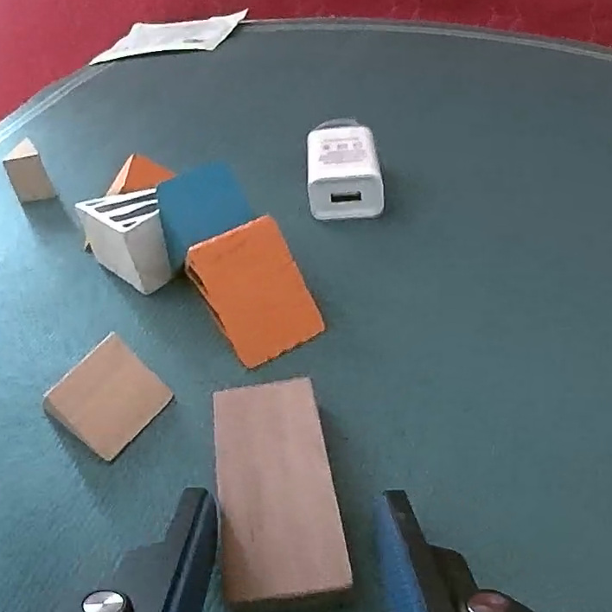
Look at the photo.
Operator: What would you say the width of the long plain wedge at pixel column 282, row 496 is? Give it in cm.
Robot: 2.7 cm
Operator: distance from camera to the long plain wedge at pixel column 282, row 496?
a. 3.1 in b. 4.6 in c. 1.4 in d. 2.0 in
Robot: b. 4.6 in
